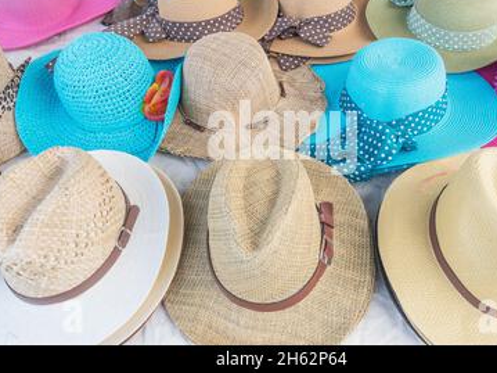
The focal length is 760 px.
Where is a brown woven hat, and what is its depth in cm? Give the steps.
Location: (273, 257)
Edges: (170, 290), (367, 223)
Span in pixels = sqrt((367 - 170)**2 + (290 - 223)**2) = 208 px
True span ~ 32.3 cm
Distance from the camera = focal length * true span / span in pixels = 760 * 32.3 / 208 = 118.0 cm
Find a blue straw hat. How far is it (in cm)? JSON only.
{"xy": [400, 110], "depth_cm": 134.8}
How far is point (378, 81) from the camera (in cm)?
134.1
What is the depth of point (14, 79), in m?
1.505
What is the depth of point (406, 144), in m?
1.359
